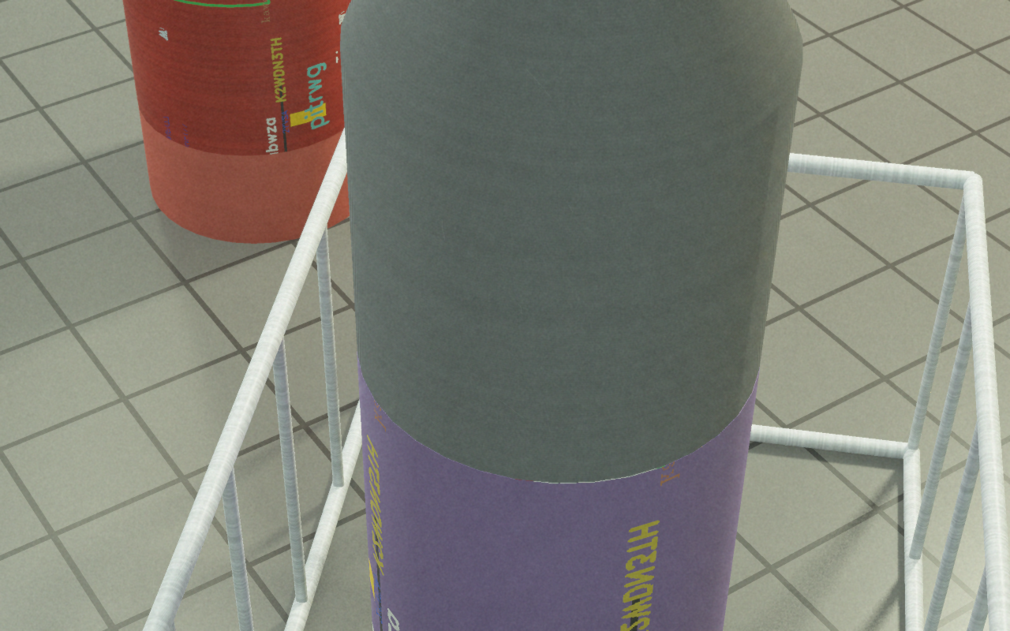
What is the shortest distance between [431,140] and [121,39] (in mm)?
489

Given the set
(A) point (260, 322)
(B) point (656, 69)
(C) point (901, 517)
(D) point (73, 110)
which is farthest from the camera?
(D) point (73, 110)

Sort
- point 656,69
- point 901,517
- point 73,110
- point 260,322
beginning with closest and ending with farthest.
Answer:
point 656,69
point 901,517
point 260,322
point 73,110

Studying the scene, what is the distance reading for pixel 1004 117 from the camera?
2.403 feet

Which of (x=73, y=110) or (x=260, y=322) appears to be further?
(x=73, y=110)

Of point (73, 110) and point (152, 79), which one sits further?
point (73, 110)

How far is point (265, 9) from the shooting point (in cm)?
60.1

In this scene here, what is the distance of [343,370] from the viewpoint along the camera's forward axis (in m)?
0.612

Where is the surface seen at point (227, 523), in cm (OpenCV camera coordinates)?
(-6.7, 5.1, 43.5)

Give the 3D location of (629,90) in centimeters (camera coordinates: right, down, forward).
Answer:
(2.1, -3.8, 30.5)

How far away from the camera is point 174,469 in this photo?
1.886 feet

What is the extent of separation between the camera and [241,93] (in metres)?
0.620

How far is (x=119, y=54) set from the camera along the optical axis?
76.1cm

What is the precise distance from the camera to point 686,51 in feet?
1.008

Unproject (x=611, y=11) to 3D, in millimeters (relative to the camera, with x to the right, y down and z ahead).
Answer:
(18, -51, 302)

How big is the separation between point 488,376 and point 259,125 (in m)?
0.309

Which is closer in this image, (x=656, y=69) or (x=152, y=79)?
(x=656, y=69)

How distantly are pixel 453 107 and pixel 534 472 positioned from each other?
83mm

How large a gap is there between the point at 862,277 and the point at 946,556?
199 millimetres

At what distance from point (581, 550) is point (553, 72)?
0.369 feet

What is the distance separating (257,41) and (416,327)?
28.7 cm

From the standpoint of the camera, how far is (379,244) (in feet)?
1.124

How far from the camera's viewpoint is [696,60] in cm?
30.9
